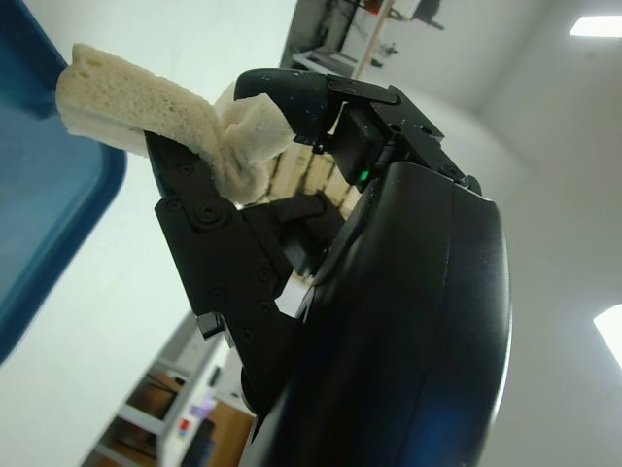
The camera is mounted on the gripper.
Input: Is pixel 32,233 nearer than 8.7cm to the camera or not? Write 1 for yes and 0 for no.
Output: 0
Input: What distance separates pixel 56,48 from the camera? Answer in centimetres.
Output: Roughly 13.3cm.
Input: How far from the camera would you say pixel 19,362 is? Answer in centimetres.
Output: Roughly 19.9cm.
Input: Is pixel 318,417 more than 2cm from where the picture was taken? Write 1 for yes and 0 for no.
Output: 1
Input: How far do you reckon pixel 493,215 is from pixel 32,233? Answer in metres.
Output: Roughly 0.220m.
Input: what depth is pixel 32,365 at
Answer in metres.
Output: Roughly 0.213m.
